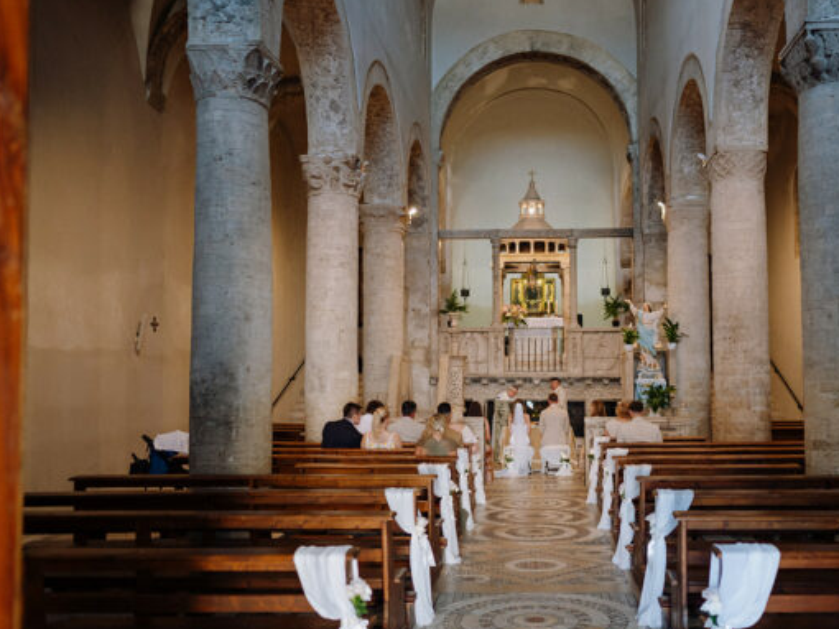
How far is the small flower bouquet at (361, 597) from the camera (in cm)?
315.8
